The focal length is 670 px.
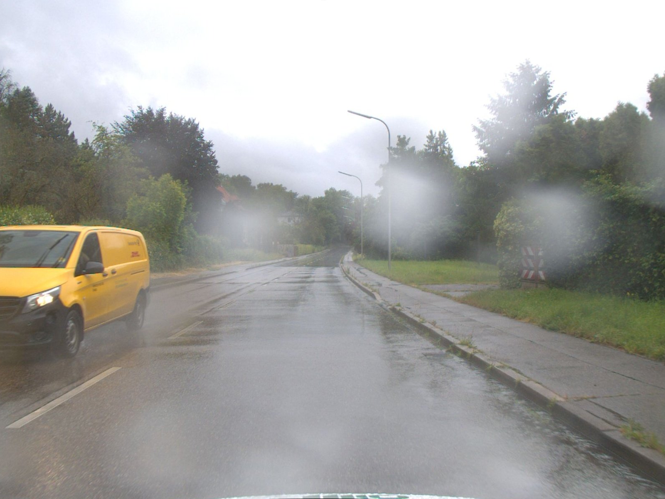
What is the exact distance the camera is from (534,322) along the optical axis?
40.7 feet

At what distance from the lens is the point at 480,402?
696 cm

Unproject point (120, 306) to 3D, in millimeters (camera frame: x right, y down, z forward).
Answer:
(-3679, 938, 11569)

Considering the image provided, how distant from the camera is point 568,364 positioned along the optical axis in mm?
8225

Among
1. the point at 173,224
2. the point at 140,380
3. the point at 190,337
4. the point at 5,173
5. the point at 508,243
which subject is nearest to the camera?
the point at 140,380

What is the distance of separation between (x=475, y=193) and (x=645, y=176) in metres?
48.2

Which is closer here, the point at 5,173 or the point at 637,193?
the point at 637,193

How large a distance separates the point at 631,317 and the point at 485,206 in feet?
162

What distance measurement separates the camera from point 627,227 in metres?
15.5

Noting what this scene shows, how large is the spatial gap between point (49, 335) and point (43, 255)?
1.09 metres

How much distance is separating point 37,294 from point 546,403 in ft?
22.9

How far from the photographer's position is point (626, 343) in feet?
30.5

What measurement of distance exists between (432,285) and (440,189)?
5070cm

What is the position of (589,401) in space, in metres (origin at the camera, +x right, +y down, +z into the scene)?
(2.40, 1.35, 6.30)

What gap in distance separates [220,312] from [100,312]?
644cm

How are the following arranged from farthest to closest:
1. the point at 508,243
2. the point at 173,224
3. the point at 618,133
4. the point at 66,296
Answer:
the point at 173,224 → the point at 508,243 → the point at 618,133 → the point at 66,296

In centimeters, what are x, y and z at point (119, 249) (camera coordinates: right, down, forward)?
(-377, 0, 1185)

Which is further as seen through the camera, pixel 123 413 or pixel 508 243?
pixel 508 243

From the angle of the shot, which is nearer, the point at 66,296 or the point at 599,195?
the point at 66,296

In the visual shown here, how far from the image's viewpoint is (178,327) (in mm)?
13352

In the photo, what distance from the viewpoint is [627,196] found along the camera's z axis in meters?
14.4

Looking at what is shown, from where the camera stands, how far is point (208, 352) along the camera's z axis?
10127 mm

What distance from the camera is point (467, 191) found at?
6588 cm
